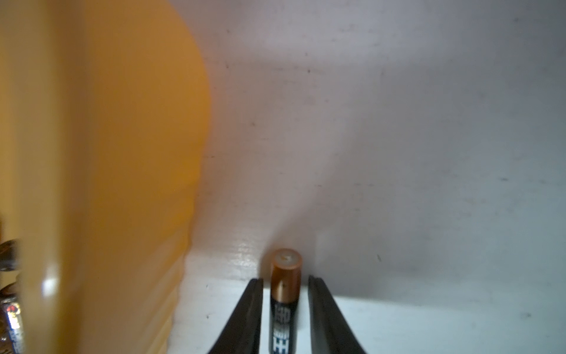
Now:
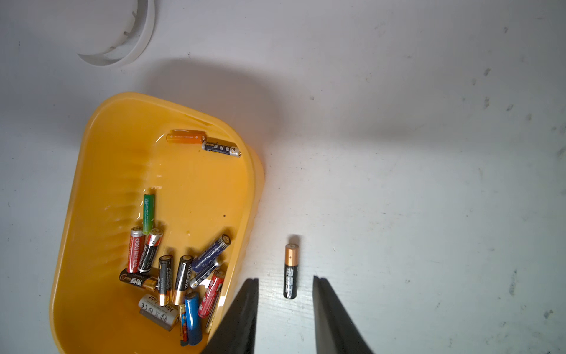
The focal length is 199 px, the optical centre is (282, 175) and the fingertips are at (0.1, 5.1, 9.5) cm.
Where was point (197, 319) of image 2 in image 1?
out of view
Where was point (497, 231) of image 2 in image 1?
out of view
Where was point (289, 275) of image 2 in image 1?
[280, 320]
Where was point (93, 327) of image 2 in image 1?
out of view
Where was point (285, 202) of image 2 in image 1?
[268, 157]
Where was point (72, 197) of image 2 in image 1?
out of view
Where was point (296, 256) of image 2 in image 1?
[295, 282]
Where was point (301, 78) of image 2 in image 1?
out of view
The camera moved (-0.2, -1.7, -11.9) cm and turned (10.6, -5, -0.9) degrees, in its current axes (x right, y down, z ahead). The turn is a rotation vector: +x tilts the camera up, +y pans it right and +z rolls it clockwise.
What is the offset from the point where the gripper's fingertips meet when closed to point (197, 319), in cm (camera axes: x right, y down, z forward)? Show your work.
Same point in image 1: out of view, so can't triangulate
Estimated depth: about 21.6 cm
Right of the camera: about -9.2 cm
Down from the camera: about 14.6 cm
Offset = (right, down, depth) - fingertips = (-9.2, 14.6, 21.6) - (0.1, 5.1, 9.5) = (-9.3, 9.5, 12.1) cm
Between the fingers? no
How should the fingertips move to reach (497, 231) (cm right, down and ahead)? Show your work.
Same point in image 1: out of view, so can't triangulate
Estimated depth: about 17.3 cm
Right of the camera: about 18.8 cm
Down from the camera: about 4.5 cm
Offset = (right, down, depth) - fingertips = (18.8, 4.5, 17.3) - (0.1, 5.1, 9.5) = (18.7, -0.6, 7.8) cm
Between the fingers? no
